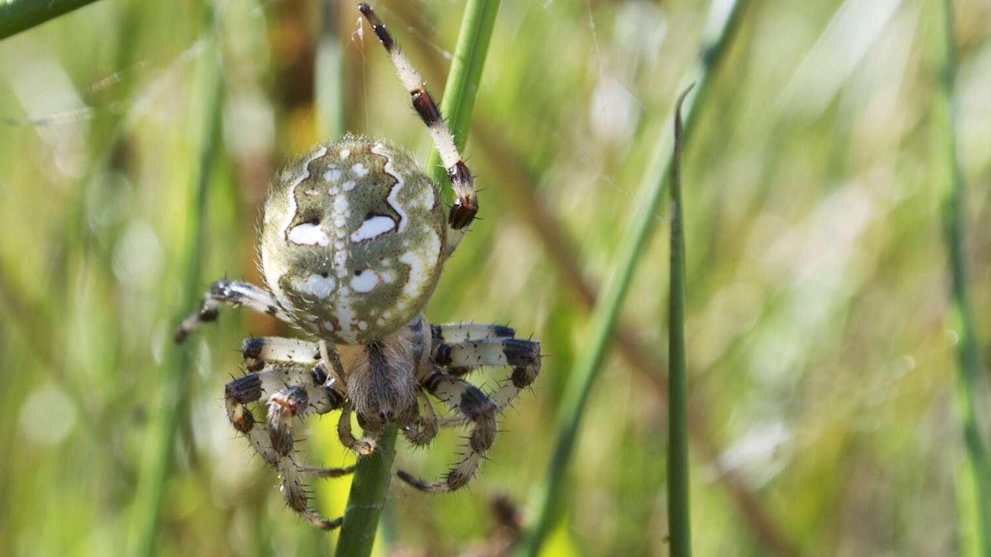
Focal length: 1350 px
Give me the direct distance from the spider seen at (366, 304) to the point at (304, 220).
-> 0.3 inches.
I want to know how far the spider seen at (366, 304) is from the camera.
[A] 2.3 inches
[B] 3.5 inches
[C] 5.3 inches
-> [B] 3.5 inches
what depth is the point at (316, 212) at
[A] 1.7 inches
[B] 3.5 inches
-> [B] 3.5 inches
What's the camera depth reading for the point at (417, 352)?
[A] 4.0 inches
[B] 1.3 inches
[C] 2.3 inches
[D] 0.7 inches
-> [A] 4.0 inches
